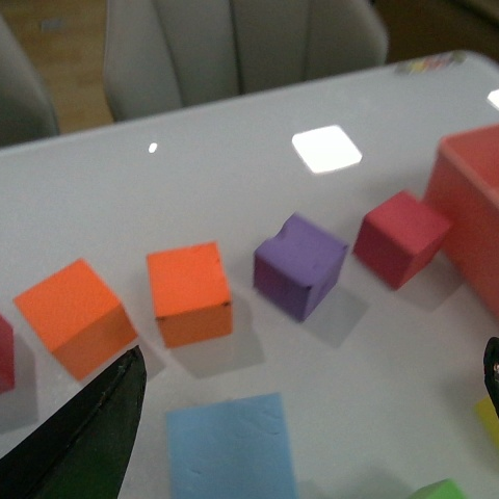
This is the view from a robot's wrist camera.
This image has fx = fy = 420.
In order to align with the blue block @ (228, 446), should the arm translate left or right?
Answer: Left.
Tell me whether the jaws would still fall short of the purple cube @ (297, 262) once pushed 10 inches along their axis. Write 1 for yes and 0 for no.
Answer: 0
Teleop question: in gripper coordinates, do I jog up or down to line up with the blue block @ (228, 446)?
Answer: Down.
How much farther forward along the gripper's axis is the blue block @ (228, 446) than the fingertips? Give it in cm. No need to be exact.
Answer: 5 centimetres.
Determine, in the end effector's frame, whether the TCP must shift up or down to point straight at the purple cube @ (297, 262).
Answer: Down.
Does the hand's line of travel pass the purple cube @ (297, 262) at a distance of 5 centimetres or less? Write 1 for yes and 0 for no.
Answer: 0
